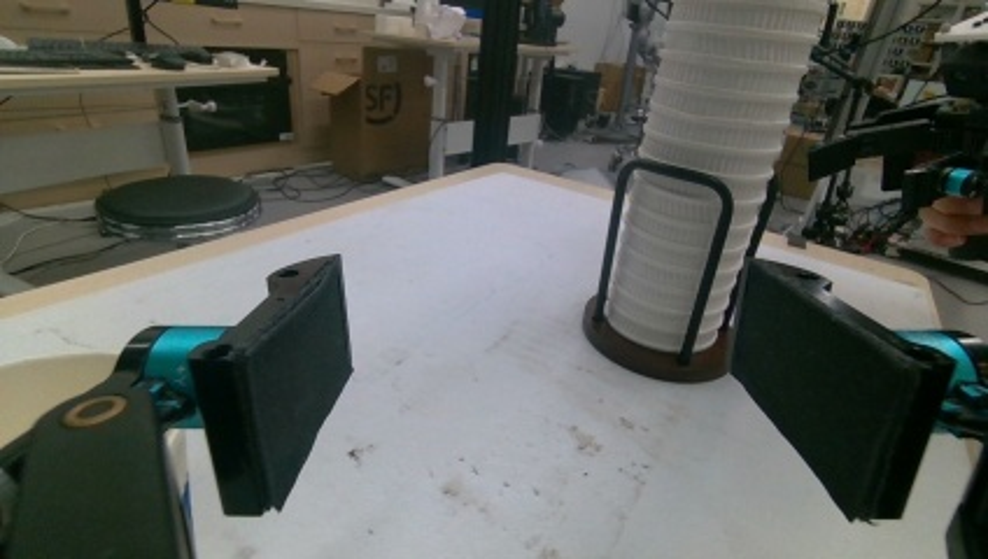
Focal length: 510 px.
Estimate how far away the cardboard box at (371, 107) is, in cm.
242.5
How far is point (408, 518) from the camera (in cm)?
21.4
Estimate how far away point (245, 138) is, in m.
2.542
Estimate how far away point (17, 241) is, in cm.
165.5
